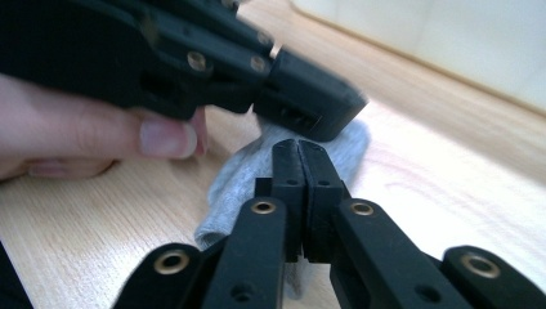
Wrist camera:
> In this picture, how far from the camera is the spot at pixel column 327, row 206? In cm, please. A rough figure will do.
7 cm
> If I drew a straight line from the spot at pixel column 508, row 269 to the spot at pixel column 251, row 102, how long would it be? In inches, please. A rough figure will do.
3 in
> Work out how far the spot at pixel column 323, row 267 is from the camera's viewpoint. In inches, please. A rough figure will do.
4 in
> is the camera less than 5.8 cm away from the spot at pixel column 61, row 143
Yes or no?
No
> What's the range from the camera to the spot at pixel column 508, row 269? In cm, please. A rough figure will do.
5 cm
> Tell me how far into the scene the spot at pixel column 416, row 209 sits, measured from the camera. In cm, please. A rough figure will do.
12 cm
